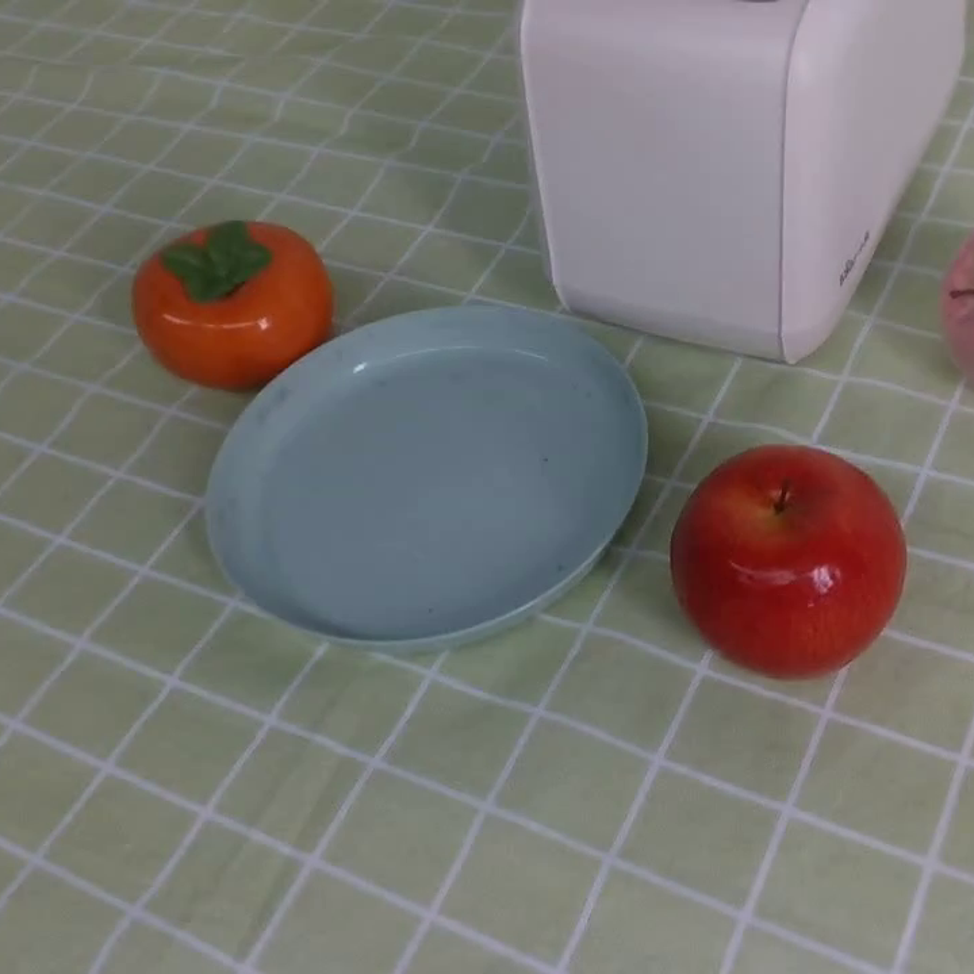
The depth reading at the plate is 53.7 cm.
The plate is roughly 18.7 cm across.
